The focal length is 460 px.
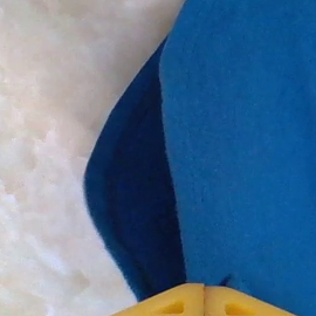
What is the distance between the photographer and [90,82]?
27.8cm

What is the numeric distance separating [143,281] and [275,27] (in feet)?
0.650

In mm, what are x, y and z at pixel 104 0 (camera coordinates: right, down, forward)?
(-33, -98, 287)

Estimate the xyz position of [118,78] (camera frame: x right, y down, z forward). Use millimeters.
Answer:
(-24, -49, 285)

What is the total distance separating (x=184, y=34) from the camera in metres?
0.291

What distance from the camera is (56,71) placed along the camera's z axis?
0.271 metres

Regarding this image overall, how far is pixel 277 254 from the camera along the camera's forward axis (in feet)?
0.994

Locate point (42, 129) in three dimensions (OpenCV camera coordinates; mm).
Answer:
(-64, -16, 265)

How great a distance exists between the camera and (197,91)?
0.951 ft

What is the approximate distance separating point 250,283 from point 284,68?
5.97 inches

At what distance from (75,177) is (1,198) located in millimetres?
40

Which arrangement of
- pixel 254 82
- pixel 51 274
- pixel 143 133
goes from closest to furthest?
1. pixel 51 274
2. pixel 143 133
3. pixel 254 82

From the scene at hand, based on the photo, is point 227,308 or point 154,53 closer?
point 227,308

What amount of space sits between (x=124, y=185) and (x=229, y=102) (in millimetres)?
90

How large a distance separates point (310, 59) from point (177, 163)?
14.2 centimetres

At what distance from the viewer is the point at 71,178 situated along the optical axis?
0.877 ft

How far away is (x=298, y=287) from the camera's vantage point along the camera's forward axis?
306 mm

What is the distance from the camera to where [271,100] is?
0.315 metres

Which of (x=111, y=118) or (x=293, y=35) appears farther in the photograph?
(x=293, y=35)

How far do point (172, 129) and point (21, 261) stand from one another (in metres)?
0.110

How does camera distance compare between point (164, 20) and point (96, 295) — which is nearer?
point (96, 295)

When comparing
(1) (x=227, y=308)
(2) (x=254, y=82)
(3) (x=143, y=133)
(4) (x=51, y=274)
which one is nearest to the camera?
(1) (x=227, y=308)

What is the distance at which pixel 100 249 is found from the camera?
269 mm
